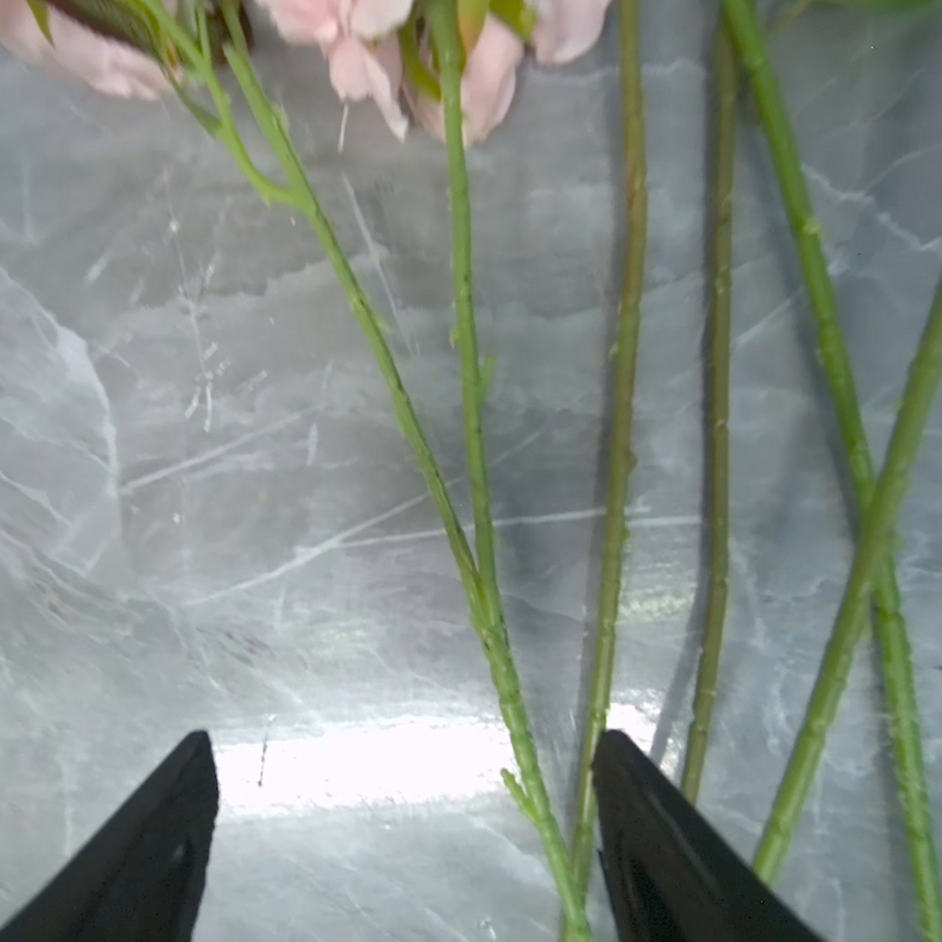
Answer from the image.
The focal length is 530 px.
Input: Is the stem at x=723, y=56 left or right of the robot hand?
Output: right
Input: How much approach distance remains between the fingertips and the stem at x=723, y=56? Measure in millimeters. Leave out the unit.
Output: 96
